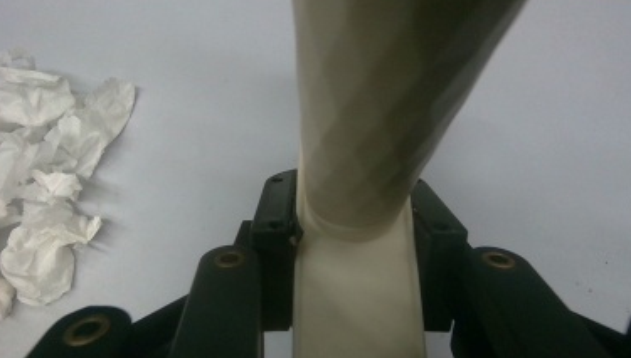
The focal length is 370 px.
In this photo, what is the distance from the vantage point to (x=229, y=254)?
0.249 ft

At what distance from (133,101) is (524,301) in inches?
8.45

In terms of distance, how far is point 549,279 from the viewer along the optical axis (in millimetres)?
163

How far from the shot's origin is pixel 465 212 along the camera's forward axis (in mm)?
177

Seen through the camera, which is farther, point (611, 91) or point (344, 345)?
point (611, 91)

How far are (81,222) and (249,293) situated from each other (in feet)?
0.478

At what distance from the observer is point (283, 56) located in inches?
8.84

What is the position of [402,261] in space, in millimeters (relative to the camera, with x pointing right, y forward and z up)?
(19, 78, -18)

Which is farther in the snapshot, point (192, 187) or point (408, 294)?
point (192, 187)

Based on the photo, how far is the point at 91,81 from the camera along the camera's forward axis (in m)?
0.217

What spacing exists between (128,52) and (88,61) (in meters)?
0.025

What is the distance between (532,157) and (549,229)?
0.039 m

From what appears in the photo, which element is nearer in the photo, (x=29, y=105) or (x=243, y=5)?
(x=29, y=105)

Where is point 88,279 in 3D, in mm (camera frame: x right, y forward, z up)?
(-105, 163, -47)

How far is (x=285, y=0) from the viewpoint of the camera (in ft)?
0.811

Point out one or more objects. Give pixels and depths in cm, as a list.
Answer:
- paper scraps [17, 158]: 16.1 cm
- brush handle [354, 259]: 7.9 cm

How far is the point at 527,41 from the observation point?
227 millimetres

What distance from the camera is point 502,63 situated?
0.220 metres
